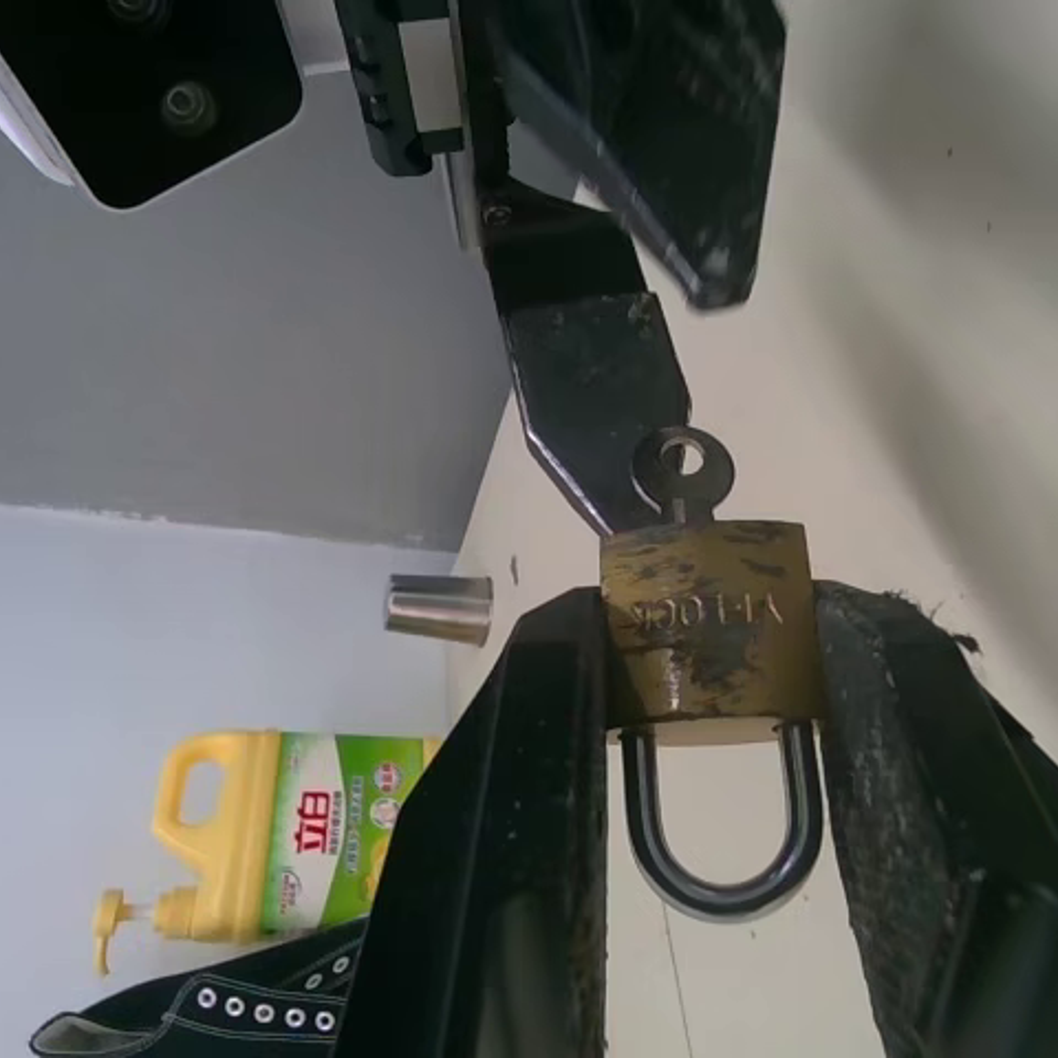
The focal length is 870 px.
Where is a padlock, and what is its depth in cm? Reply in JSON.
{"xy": [710, 600], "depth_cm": 9.4}
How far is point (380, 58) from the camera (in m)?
0.130
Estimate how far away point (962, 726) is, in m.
0.068
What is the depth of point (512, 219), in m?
0.146
